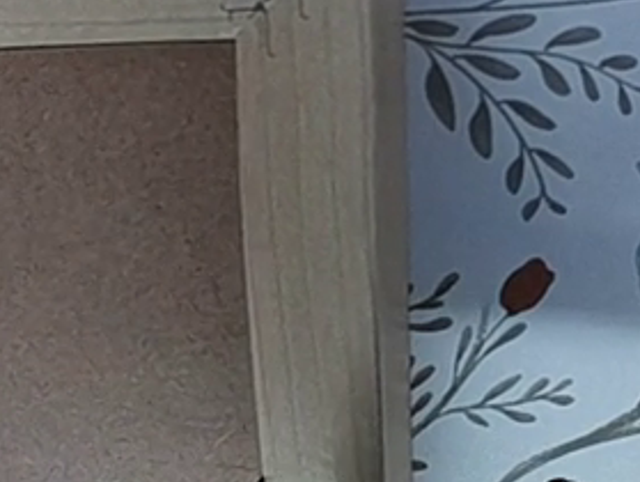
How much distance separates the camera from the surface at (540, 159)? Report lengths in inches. That's 5 in.
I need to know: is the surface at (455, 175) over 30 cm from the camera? No.
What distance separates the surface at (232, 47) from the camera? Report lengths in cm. Somewhere near 10 cm.
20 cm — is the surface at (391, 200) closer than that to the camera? Yes.
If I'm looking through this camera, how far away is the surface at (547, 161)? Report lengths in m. 0.12 m.
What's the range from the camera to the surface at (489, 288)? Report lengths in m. Roughly 0.12 m from the viewpoint.
